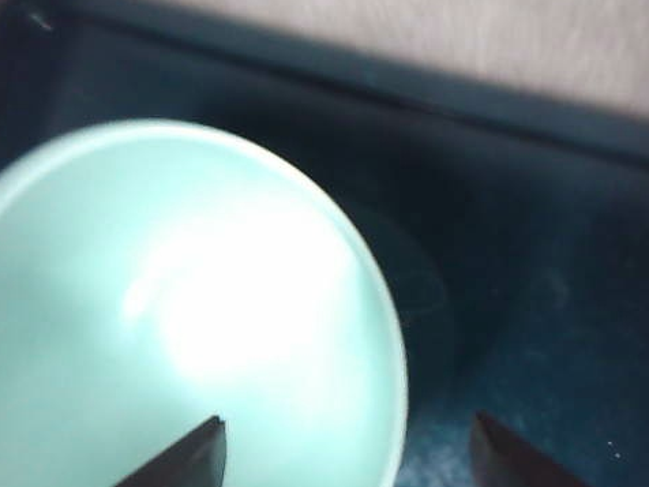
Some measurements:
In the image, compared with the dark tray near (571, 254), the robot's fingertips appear lower.
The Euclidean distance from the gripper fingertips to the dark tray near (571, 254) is 87mm.
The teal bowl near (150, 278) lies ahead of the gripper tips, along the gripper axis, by 74mm.
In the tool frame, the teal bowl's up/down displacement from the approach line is 6mm up.
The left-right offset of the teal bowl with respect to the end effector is 61mm left.
